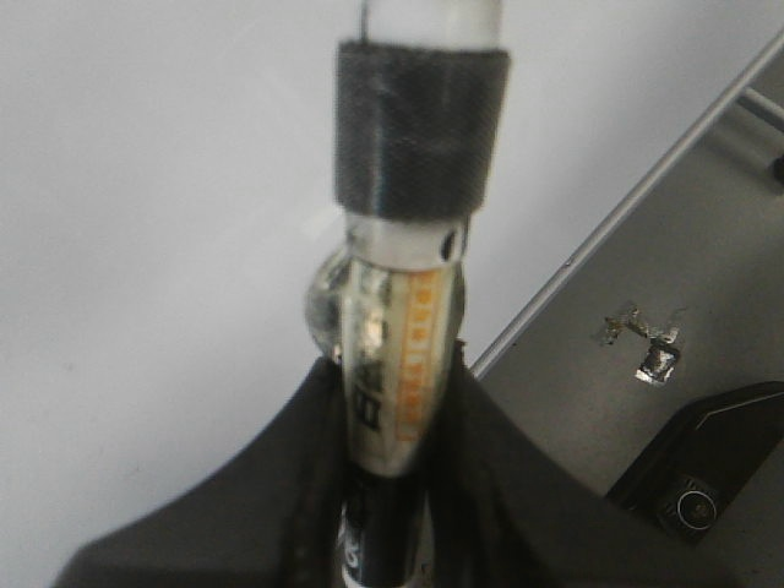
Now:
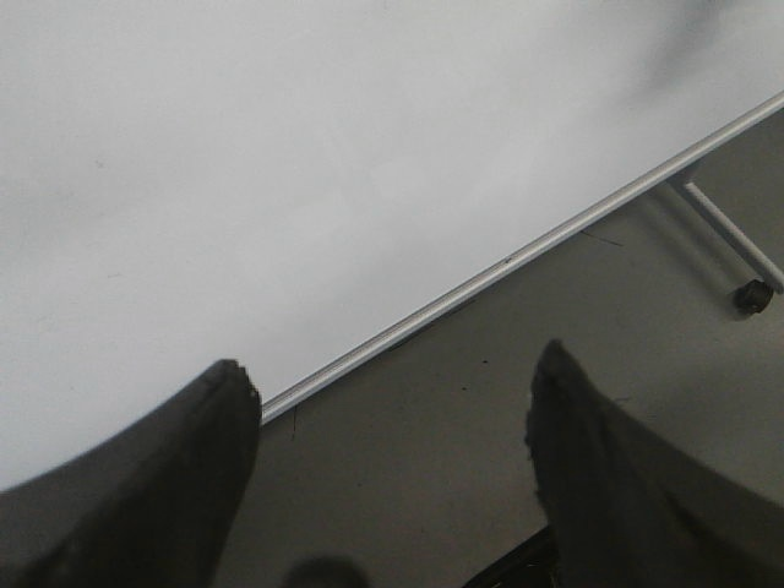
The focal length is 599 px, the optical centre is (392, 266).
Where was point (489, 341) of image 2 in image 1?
hidden
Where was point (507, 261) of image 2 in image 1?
[566, 264]
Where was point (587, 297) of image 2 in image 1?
hidden
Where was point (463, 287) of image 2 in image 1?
[525, 309]
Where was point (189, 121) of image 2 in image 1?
[168, 272]
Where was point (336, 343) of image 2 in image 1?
hidden
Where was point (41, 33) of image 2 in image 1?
out of view
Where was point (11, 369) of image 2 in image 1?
out of view
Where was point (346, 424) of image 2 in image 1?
hidden
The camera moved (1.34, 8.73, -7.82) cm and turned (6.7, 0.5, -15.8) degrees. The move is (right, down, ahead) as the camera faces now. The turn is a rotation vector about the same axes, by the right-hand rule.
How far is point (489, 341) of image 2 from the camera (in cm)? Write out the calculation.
Match in image 1: hidden, so can't triangulate
Depth by eye ≈ 118.1 cm
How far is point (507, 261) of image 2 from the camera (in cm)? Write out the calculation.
Match in image 1: (566, 264)
Lens distortion: small
Corrected for the turn = (566, 264) rotated by (-6.7, -0.5, 15.8) degrees = (547, 381)
Parallax in y = 381 - 261 = 120 px
Pixels from centre = 381 - 266 = 115 px
Depth = (focal length * move down - pixels from centre * move ahead) / parallax = (599 * 8.73 - 115 * (-7.82)) / 120 = (5229.27 - (-899.3)) / 120 = 6128.57 / 120 = 51.1 cm
